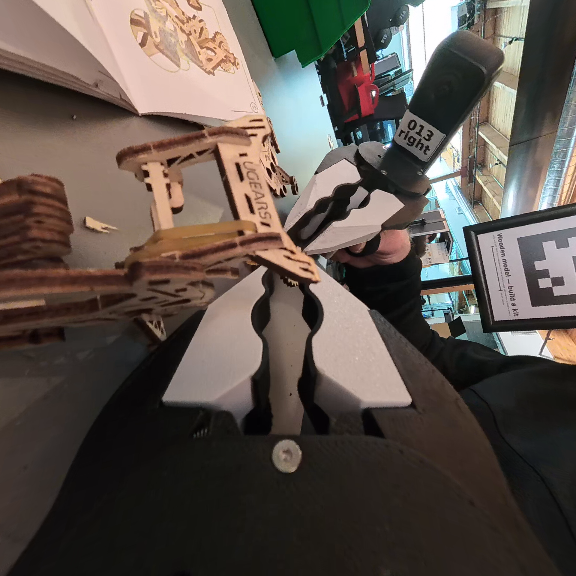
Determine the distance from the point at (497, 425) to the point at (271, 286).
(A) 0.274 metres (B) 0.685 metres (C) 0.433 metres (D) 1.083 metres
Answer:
(A) 0.274 metres
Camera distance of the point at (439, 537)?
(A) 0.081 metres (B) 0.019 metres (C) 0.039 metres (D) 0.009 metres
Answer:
(C) 0.039 metres
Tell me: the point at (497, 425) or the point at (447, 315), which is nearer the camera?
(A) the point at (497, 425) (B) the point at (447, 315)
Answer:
(A) the point at (497, 425)
